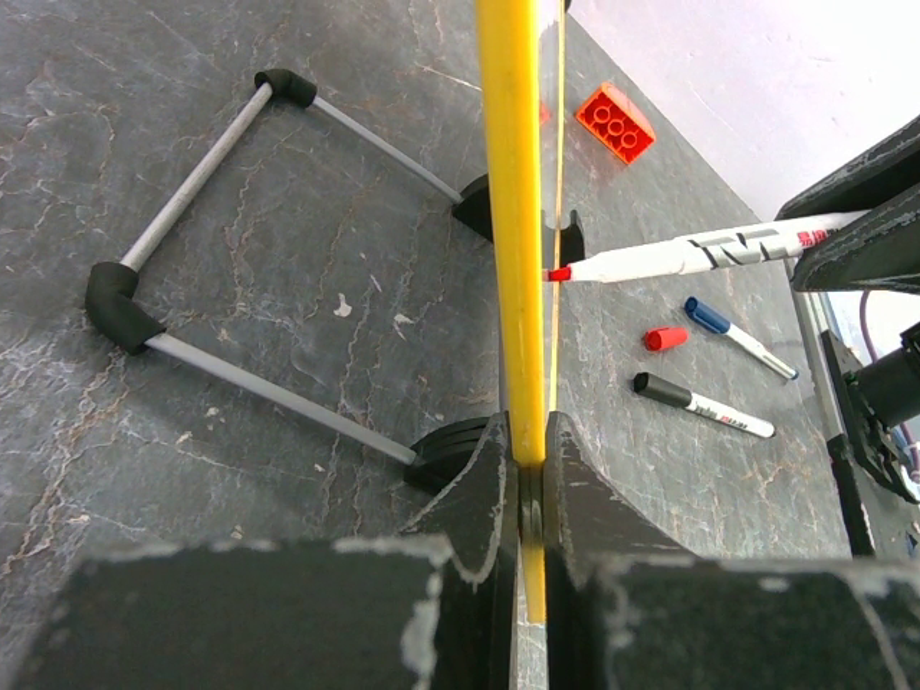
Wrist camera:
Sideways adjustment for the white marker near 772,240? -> Right: 0.062 m.
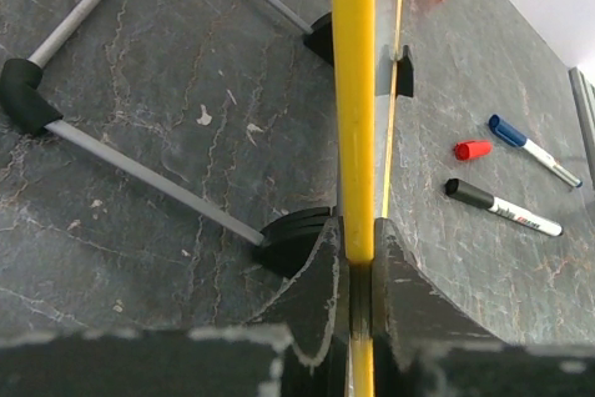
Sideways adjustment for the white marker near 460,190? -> Right: 0.058 m.
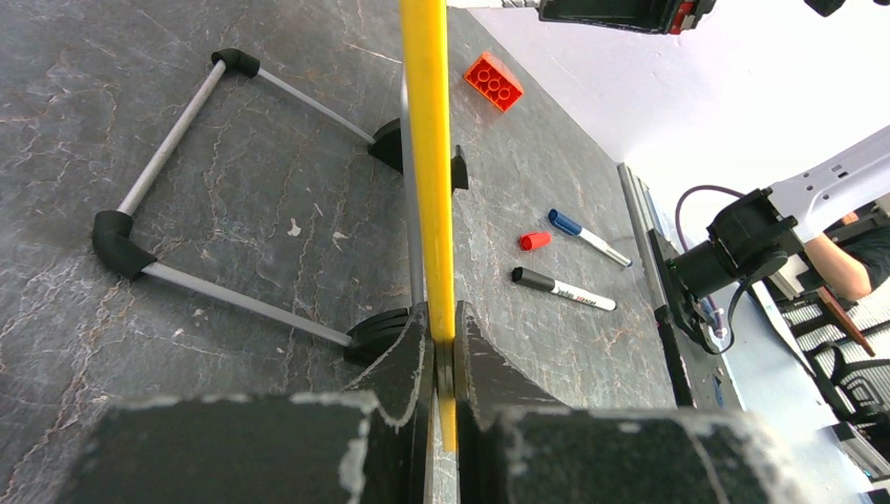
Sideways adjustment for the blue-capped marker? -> Right: 0.108 m.
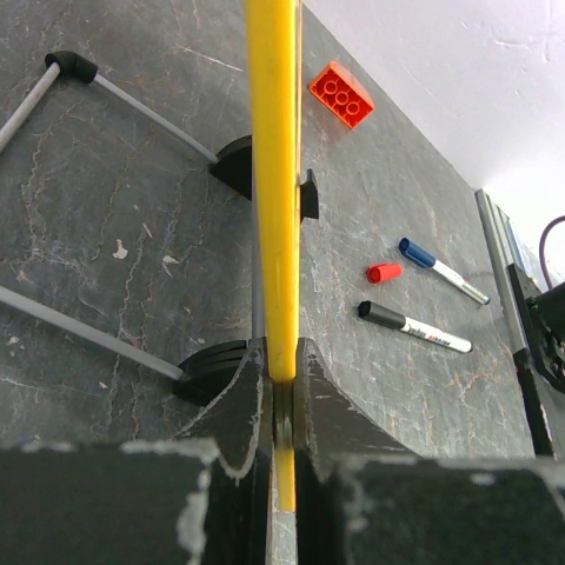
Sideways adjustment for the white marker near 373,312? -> Right: 0.055 m.
